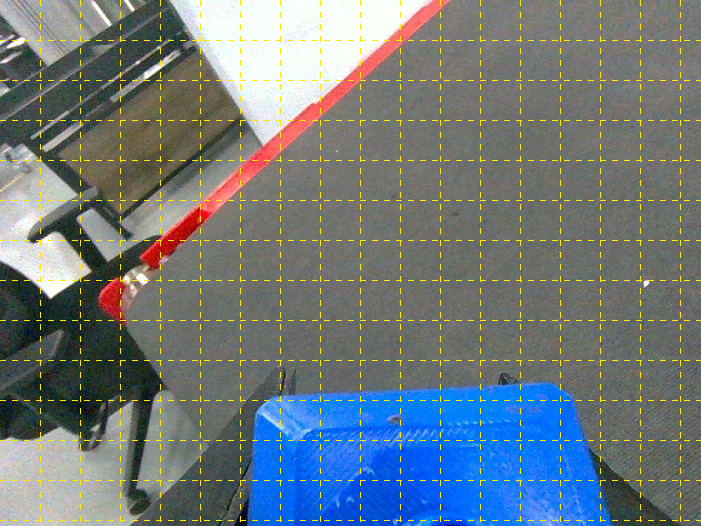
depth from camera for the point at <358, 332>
342 mm.

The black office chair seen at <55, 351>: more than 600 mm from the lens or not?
Yes.

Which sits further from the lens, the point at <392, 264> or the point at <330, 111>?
The point at <330, 111>.

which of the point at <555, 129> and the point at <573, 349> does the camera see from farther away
The point at <555, 129>.

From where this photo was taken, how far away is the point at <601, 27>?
484 mm.

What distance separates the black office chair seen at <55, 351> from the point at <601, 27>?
997 mm.

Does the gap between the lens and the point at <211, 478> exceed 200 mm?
No.

